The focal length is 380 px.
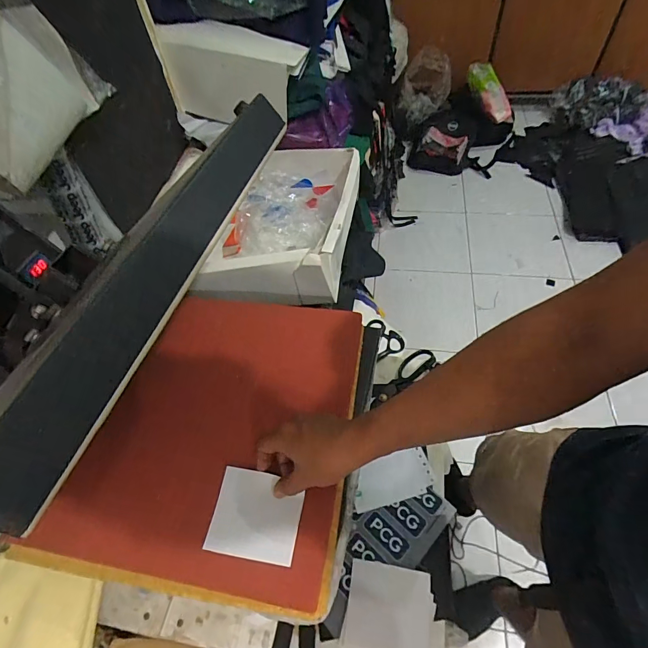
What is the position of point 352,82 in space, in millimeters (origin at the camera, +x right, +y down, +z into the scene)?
(77, -649, 1033)

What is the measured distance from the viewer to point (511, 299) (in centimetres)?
151.9

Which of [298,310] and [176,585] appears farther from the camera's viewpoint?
[298,310]

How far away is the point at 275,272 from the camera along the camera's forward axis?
0.67 meters

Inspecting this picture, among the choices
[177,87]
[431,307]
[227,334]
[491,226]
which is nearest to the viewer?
[227,334]

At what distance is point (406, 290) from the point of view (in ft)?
5.08

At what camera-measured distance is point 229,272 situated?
0.68 m

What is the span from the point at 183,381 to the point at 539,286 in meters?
1.46

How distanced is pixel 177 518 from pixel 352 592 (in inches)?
9.64

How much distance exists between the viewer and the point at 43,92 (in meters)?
0.50

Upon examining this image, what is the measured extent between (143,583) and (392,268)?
4.798ft

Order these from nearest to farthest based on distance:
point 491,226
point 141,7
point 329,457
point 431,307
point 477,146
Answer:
point 329,457, point 141,7, point 431,307, point 491,226, point 477,146

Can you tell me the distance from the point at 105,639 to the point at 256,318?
465 millimetres

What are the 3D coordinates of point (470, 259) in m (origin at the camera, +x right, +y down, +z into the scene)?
(0.632, -0.277, 1.655)

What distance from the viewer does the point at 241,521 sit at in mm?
434

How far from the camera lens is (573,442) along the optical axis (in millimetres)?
480

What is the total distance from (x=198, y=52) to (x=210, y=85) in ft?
0.26

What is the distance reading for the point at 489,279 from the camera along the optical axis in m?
1.59

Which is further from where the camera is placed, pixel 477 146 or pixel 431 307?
pixel 477 146

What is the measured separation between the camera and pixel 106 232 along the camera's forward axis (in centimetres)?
72.6

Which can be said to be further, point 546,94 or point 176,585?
point 546,94

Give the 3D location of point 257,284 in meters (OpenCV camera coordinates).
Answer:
(-0.122, -0.072, 0.703)

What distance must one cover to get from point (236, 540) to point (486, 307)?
1358 millimetres
